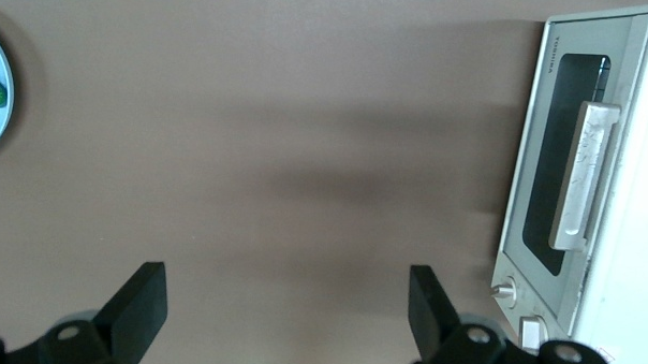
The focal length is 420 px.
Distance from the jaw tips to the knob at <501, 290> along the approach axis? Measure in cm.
About 31.6 centimetres

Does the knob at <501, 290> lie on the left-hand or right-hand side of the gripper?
Right

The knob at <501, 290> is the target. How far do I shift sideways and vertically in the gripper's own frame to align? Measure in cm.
Right by 22.4 centimetres, then down by 18.9 centimetres

